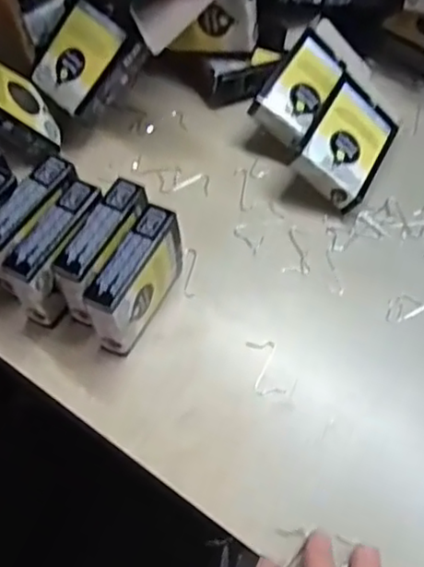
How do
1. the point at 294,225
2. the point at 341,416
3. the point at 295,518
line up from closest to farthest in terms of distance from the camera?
the point at 295,518 < the point at 341,416 < the point at 294,225

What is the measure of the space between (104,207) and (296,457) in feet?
0.586

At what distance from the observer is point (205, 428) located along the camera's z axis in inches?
13.97

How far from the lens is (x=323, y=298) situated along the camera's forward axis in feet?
1.324

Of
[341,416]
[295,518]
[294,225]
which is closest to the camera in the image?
[295,518]

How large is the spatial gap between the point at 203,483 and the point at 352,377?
10.9cm

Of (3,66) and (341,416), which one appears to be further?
(3,66)

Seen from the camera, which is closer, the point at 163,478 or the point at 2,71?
the point at 163,478

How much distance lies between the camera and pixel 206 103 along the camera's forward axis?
491 millimetres

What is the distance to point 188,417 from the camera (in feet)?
1.176

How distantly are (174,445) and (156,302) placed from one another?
0.090 metres

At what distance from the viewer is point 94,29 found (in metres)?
0.450

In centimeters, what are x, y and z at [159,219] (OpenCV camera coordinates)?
(-3.0, -3.5, 36.6)

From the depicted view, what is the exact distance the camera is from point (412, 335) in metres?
0.389

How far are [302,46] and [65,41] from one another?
160mm

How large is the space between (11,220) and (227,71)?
20.1cm

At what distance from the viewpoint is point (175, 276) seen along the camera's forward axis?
40.6 cm

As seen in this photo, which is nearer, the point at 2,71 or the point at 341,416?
the point at 341,416

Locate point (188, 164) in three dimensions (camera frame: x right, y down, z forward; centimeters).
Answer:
(-1.7, -8.1, 46.1)

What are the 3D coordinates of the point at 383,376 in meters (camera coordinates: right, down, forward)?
(0.102, 0.055, 0.373)

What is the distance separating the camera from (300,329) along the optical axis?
390mm

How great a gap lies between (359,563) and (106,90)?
13.21 inches

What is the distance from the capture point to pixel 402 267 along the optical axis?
0.417m
